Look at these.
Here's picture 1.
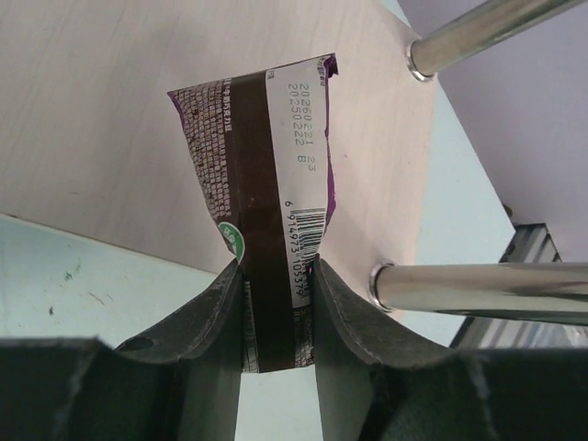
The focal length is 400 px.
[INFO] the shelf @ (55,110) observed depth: 149 mm
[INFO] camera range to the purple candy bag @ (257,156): 125 mm
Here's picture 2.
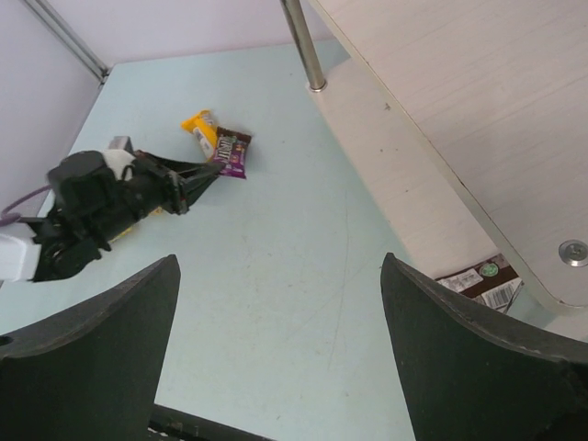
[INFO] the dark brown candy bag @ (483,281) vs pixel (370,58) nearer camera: pixel (370,58)
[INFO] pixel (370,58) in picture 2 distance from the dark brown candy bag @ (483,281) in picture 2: 286 mm
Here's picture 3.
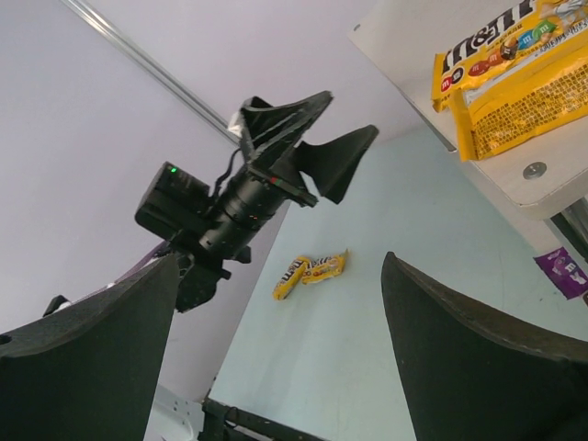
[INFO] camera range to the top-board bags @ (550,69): 220 mm
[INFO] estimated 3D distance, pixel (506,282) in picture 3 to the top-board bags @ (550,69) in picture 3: 432 mm
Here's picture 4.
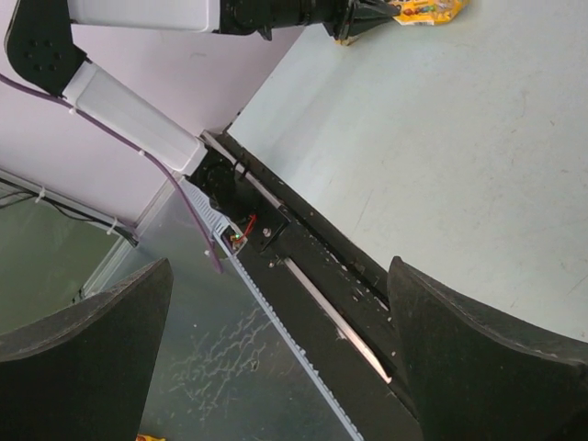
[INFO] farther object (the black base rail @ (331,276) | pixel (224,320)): pixel (224,320)
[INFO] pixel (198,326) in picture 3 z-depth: 1054 mm
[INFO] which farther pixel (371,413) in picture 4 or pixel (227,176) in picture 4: pixel (227,176) in picture 4
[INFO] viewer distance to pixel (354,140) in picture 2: 578 mm
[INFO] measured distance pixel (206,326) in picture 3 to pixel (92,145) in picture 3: 550 mm
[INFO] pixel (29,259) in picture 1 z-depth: 192 mm
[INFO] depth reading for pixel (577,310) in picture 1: 148 mm
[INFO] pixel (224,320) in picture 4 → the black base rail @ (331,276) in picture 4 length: 200 mm
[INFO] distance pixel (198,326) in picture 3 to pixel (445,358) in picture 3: 1034 mm
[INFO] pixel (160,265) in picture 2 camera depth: 126 mm
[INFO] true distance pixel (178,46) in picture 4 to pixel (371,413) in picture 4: 738 mm
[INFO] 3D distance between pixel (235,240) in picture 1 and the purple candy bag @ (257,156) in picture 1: 28 mm
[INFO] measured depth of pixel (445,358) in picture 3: 95 mm
